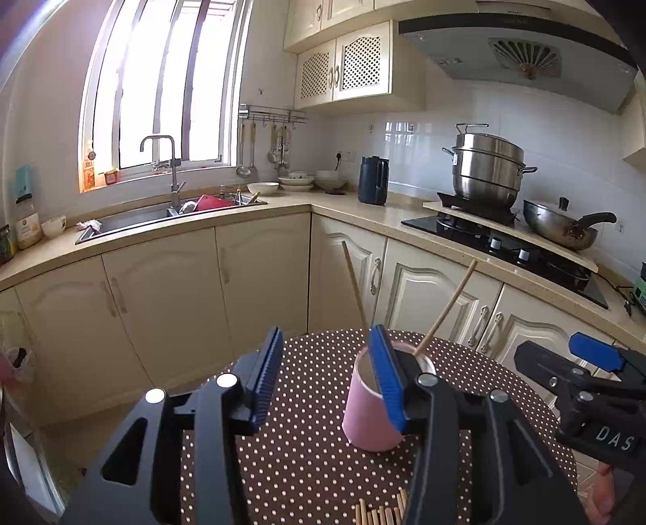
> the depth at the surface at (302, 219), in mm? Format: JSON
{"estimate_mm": 1069}
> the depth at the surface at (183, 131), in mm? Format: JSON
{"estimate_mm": 1100}
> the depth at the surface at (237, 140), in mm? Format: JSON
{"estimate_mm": 1260}
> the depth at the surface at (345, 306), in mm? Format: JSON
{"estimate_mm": 1083}
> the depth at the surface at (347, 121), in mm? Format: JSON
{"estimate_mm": 1482}
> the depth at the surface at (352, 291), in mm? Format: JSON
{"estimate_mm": 1023}
